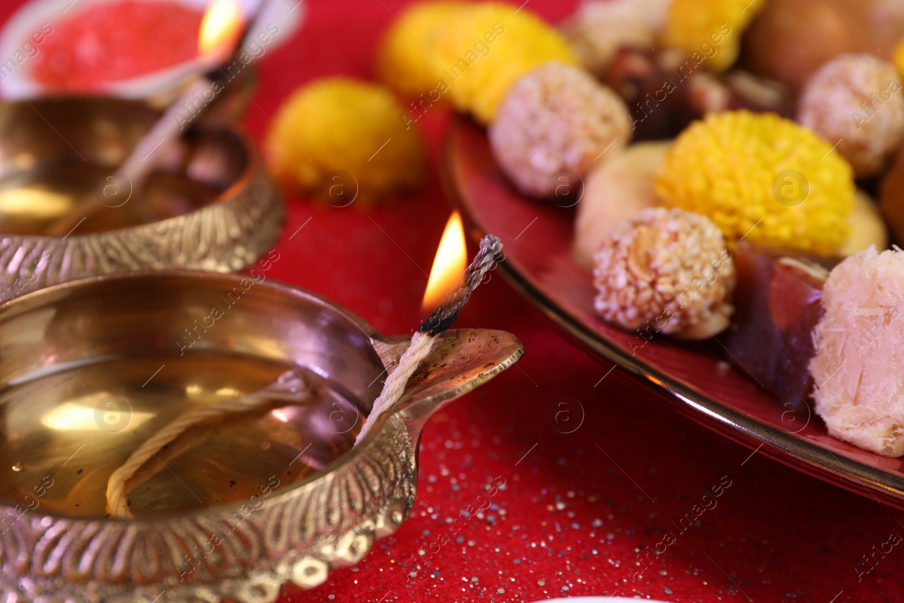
Find out if the flame seen at x=447, y=264 is farther than 300 millimeters from the camera
Return a boolean.
false
What's the depth to the sesame seed ball seen at x=665, y=274 (millimetres)?
244 millimeters
The burning wick tip seen at x=465, y=289 — depth (millimetres)?
206 millimeters
Say the depth of the point at x=875, y=331. (in millimetres)
218 millimeters
Judging from the image, how far is the burning wick tip seen at x=465, y=289 from the pink sweet ball seen at x=556, y=126 (millimetres)?
99 millimeters
